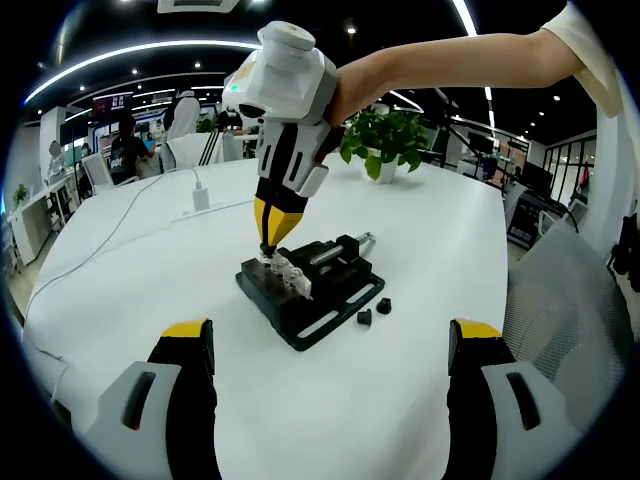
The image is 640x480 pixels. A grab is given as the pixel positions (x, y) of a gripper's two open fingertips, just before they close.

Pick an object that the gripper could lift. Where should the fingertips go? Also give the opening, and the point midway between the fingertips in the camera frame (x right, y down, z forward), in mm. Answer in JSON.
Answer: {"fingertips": [[346, 314], [380, 324]], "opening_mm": 39, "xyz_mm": [39, 96, 214]}

